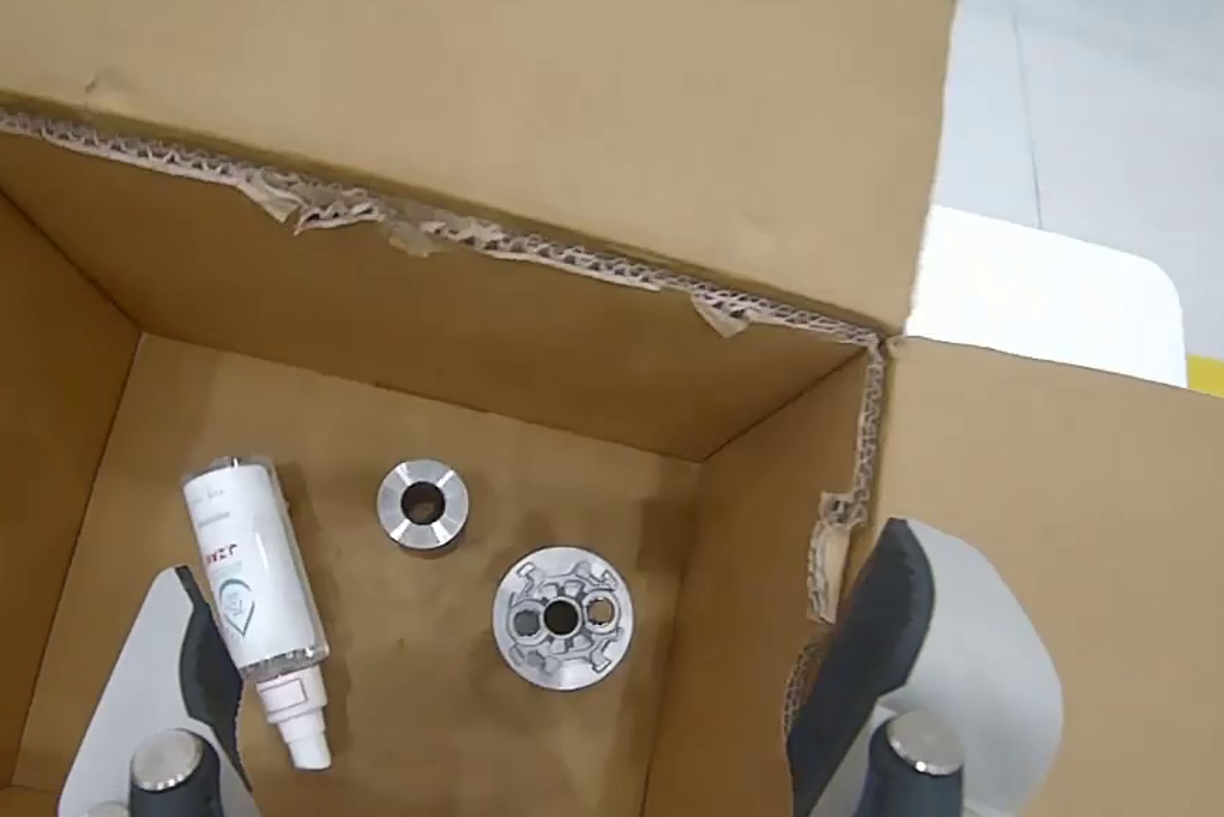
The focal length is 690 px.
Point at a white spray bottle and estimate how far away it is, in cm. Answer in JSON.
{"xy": [255, 587], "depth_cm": 29.7}
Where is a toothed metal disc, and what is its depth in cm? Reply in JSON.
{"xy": [566, 617], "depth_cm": 33.1}
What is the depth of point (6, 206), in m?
0.247
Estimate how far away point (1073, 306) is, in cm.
41.1
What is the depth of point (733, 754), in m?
0.270
